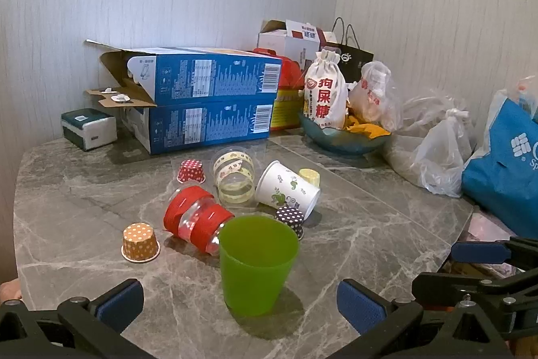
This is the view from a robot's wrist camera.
Edge to edge, how wide is the green cup at [258, 247], in cm? 6.1 centimetres.
Of the white paper cup at [280, 186] and the green cup at [258, 247], which one is farther from the camera? The white paper cup.
In the real world, how long is the green cup at [258, 247], in cm? 9.9 centimetres.
Could you work out the distance between the white paper cup at [280, 186] and the green cup at [258, 247], in cm? 15.1 centimetres.
